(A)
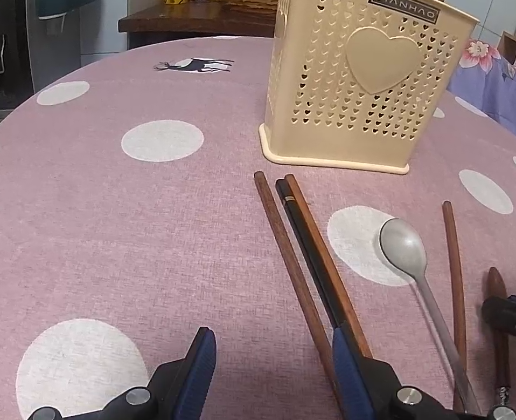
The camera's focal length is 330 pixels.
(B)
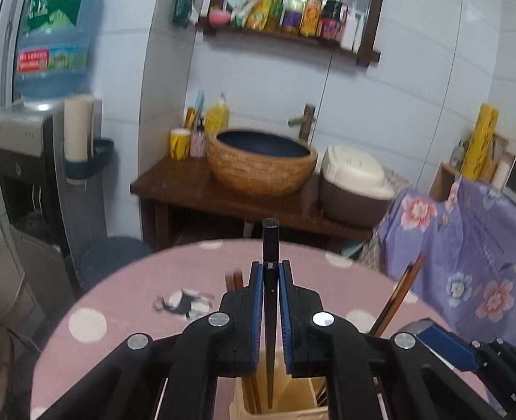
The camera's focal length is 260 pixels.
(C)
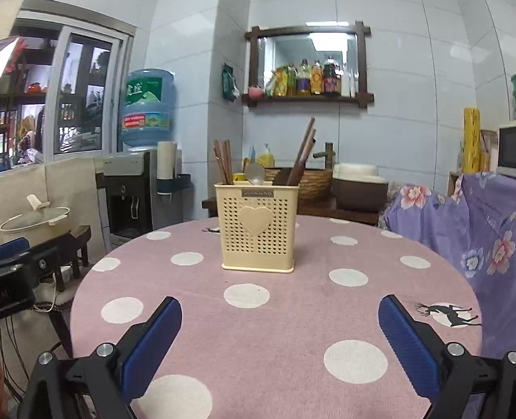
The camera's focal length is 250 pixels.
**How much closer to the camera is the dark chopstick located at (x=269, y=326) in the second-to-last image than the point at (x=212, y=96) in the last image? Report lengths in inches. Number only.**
40.7

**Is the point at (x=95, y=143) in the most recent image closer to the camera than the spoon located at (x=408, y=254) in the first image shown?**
No.

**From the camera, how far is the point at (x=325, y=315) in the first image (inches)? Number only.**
6.5

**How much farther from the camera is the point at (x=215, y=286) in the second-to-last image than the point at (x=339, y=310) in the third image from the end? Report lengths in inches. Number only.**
12.6

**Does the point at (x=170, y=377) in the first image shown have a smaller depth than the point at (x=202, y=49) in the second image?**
Yes.

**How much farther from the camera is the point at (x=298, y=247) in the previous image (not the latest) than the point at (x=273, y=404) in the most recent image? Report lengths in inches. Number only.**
18.5

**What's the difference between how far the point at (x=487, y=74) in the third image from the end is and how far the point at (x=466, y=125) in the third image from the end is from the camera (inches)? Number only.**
9.2

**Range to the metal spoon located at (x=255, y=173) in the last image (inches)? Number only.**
17.3

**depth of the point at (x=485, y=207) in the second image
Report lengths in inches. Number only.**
29.4

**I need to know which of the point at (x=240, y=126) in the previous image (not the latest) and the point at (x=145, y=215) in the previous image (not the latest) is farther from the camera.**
point at (x=240, y=126) in the previous image (not the latest)

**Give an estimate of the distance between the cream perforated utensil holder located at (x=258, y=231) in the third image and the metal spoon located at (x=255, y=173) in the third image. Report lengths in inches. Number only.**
4.1

